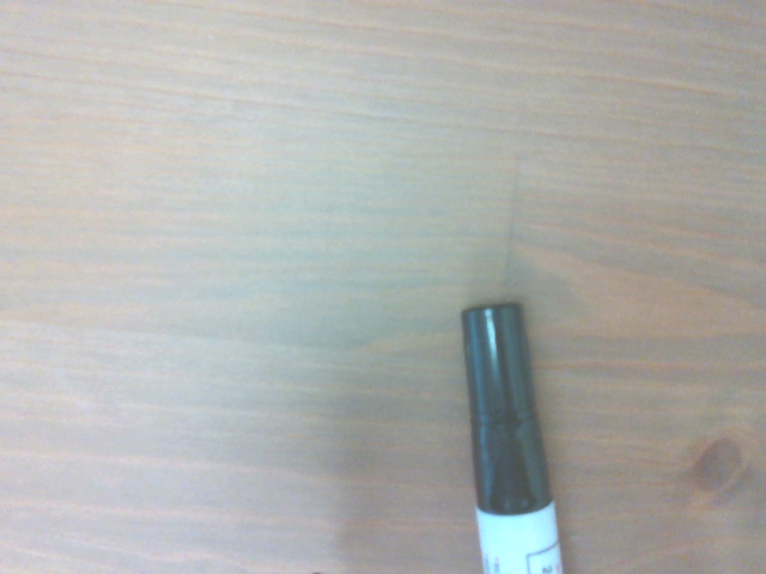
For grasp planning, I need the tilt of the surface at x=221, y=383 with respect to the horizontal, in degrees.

0°

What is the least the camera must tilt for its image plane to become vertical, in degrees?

87°

